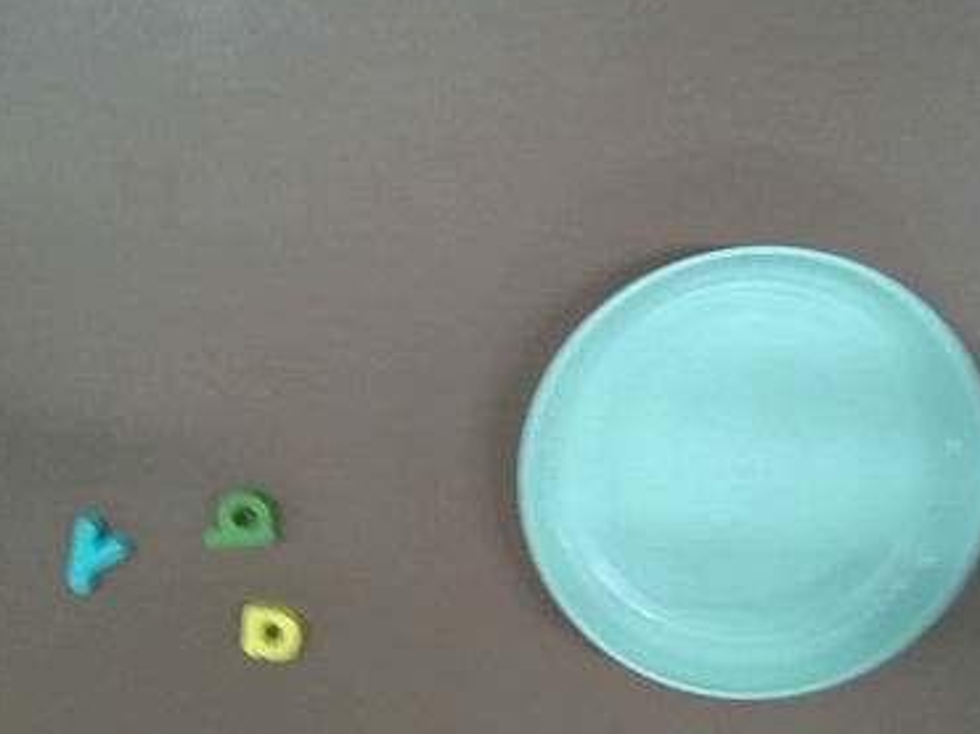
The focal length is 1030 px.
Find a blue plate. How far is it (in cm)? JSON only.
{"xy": [761, 459], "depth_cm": 44.7}
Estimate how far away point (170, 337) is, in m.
0.445
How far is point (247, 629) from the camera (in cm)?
47.2
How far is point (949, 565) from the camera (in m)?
0.444
